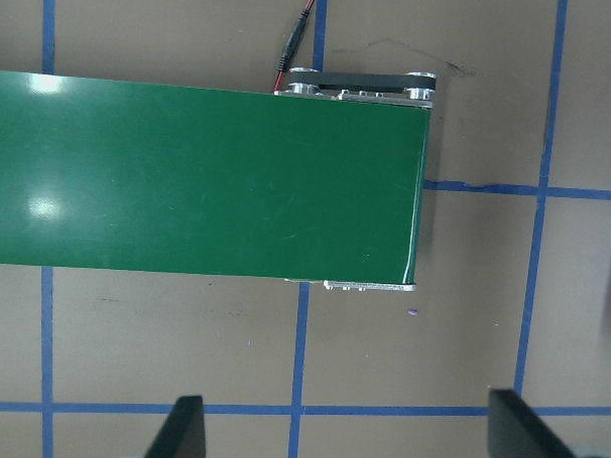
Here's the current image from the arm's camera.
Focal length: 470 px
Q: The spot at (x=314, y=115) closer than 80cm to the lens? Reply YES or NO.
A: YES
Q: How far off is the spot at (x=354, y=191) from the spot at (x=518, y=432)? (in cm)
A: It comes to 28cm.
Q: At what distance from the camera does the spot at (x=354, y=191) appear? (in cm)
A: Its depth is about 39cm.
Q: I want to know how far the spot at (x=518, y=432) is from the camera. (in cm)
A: It's 12cm away.
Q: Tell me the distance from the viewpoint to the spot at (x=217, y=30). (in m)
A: Approximately 0.43m.
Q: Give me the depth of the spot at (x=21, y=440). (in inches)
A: Estimated at 18in.
